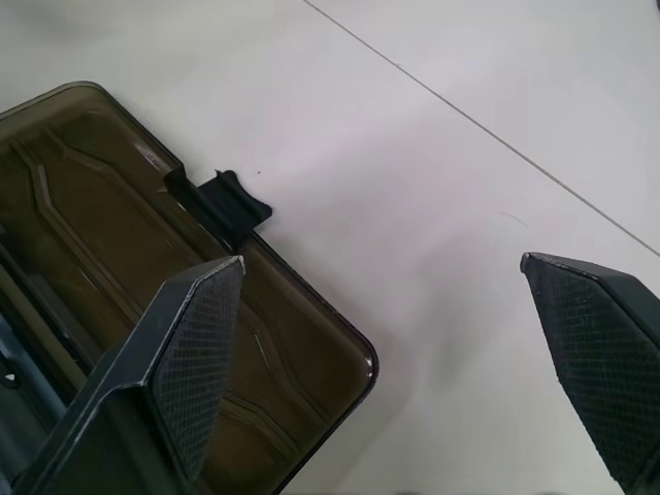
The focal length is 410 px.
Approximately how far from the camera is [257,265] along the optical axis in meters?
0.173

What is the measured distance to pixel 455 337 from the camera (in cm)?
17.0

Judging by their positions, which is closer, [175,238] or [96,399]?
[96,399]

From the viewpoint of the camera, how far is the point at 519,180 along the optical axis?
225mm

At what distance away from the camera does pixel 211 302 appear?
8.0 cm

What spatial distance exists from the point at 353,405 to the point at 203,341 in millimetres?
94

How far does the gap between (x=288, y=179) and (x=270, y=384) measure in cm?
10.2

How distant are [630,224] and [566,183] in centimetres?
3.9

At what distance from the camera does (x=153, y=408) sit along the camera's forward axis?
5.8 cm

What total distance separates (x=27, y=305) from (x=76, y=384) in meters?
0.039

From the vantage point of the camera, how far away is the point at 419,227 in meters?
0.200

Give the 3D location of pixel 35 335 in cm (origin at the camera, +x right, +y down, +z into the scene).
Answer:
(-10.6, 3.3, 14.7)

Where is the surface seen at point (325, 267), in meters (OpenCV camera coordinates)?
(0.000, 0.009, 0.182)

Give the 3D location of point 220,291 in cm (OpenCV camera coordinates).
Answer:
(-2.2, 0.9, 8.5)

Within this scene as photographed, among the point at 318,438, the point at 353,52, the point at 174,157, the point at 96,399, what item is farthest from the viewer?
the point at 353,52

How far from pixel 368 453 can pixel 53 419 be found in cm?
10.6

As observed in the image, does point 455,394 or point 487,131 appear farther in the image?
point 487,131

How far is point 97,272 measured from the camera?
0.539 feet

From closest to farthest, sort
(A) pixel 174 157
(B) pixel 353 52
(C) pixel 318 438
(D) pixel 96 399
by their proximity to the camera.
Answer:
(D) pixel 96 399, (C) pixel 318 438, (A) pixel 174 157, (B) pixel 353 52

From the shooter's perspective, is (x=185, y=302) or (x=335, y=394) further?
(x=335, y=394)

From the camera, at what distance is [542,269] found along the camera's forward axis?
0.093 meters

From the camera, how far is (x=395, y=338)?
0.168m

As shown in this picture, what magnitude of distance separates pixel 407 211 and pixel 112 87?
178 millimetres
